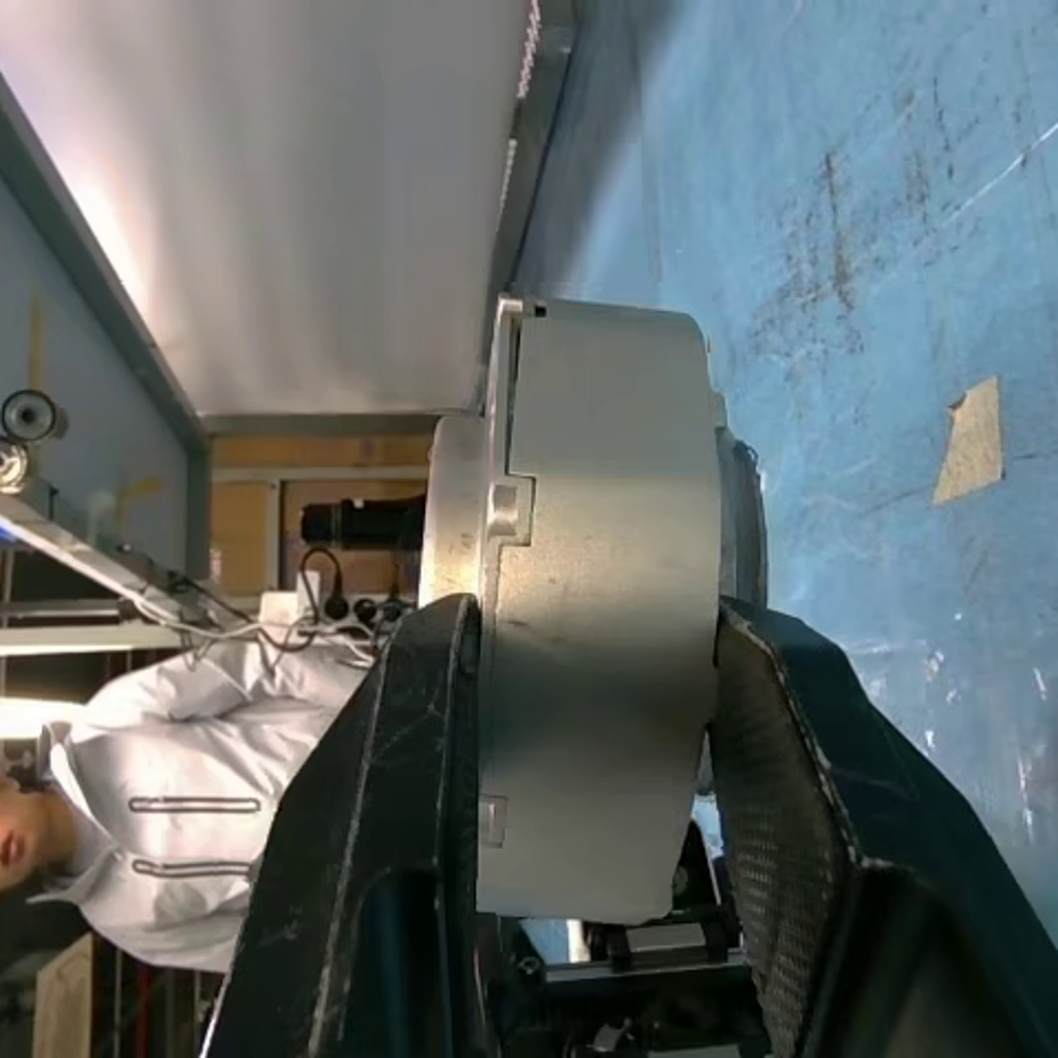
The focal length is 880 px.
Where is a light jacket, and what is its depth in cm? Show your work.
Location: (190, 748)
Endpoints: (99, 933), (233, 643)
Apparent span = sqrt((233 - 99)**2 + (933 - 643)**2) = 319 px
Physical span ~ 41.3 cm
Depth = focal length * physical span / apparent span = 880 * 41.3 / 319 = 113.9 cm
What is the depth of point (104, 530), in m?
0.793
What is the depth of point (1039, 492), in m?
0.184
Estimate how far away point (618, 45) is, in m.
0.528
